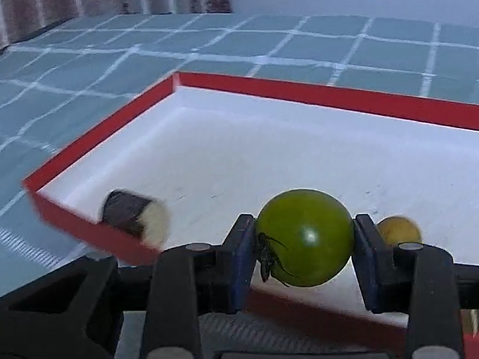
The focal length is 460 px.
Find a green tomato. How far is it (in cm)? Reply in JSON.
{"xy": [305, 237], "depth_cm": 12.3}
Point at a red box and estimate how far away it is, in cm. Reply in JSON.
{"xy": [339, 97], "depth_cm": 34.7}
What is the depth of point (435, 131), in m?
0.32
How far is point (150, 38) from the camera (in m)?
0.60
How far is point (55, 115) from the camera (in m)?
0.41
